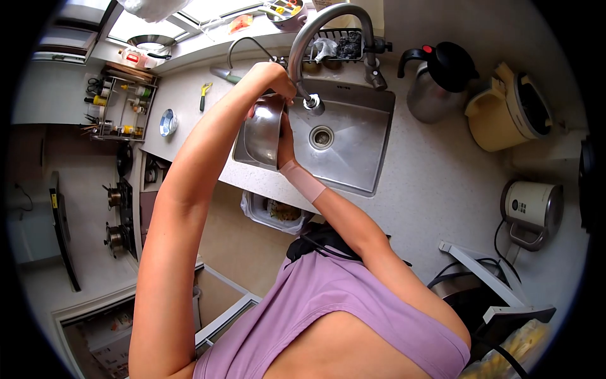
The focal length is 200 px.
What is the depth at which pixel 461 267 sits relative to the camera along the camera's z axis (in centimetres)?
43.9

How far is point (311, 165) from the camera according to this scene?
872 mm

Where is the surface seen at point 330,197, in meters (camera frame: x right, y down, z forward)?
(0.062, 0.025, 0.374)

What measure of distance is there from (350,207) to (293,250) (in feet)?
0.790

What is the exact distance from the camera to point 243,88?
219 mm

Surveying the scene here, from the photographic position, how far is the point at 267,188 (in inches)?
26.85

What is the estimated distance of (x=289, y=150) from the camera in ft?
1.311

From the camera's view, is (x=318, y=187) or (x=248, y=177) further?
(x=248, y=177)

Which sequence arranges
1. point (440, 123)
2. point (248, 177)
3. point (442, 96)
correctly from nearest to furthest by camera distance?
point (442, 96) < point (440, 123) < point (248, 177)

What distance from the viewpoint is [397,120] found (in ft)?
1.718

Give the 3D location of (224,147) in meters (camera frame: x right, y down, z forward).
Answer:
(-0.085, -0.043, 0.208)

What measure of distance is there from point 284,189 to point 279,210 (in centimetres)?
23.8

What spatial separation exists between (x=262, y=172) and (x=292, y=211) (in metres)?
0.279

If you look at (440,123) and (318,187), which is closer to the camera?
(318,187)

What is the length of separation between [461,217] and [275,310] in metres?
0.598

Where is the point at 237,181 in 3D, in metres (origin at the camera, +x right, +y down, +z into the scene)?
(-0.235, -0.014, 0.723)

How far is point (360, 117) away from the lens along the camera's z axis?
2.649ft

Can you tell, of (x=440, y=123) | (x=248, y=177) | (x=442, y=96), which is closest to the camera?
(x=442, y=96)

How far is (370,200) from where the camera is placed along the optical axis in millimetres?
563

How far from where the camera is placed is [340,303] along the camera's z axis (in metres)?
0.224

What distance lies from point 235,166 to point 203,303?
7.884 ft

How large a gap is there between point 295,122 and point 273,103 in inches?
22.60
